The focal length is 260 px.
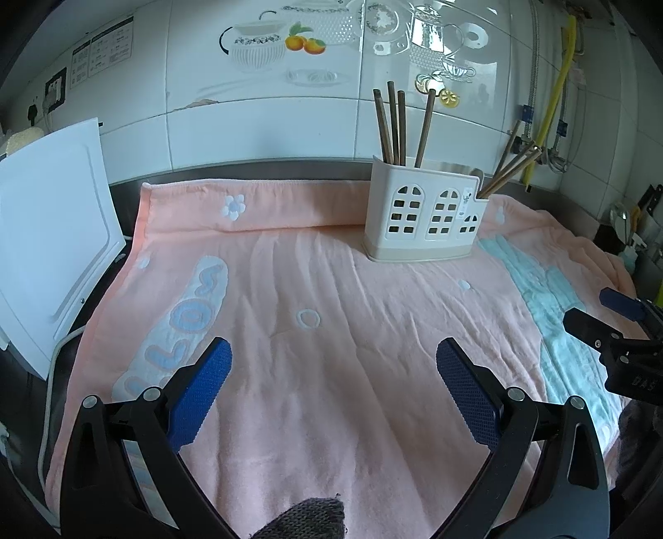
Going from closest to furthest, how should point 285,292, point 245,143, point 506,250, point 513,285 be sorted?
1. point 285,292
2. point 513,285
3. point 245,143
4. point 506,250

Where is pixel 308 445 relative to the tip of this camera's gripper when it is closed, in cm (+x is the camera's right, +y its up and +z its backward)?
(-1.9, -10.1, -3.2)

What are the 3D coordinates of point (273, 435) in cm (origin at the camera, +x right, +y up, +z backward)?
(-4.8, -13.1, -16.6)

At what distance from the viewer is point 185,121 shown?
12.71 inches

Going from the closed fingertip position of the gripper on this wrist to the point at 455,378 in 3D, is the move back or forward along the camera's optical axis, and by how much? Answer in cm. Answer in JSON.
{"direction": "back", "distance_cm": 4.1}

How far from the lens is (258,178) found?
0.390 metres

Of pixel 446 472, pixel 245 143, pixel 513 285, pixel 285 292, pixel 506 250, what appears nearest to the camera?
pixel 446 472

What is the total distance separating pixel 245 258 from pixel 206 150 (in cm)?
20.9

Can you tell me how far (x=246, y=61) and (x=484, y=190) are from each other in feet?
1.394

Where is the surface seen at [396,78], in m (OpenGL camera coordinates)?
(0.107, 0.325, -0.339)

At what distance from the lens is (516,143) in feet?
1.374

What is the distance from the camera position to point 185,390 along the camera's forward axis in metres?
0.068

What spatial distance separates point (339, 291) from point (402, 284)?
8.6cm

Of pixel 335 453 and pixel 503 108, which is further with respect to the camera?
pixel 503 108

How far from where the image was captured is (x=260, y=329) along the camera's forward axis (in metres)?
0.254

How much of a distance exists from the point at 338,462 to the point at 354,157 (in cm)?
43.7

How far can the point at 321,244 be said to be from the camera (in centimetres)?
39.1

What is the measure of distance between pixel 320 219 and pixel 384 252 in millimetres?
126

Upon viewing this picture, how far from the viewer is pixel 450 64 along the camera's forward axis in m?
0.321

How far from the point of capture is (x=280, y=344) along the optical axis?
0.240 meters

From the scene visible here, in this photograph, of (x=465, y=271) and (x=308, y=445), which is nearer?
(x=308, y=445)

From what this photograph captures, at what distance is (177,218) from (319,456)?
1.313ft

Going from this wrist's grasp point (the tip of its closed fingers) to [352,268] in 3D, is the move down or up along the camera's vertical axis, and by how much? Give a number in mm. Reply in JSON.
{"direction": "up", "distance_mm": 35}

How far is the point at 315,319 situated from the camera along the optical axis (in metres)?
0.271

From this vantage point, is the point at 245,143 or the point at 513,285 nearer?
the point at 513,285

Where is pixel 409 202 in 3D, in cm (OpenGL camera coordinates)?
(9.9, 8.6, -31.6)

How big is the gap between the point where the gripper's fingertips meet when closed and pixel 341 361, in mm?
113
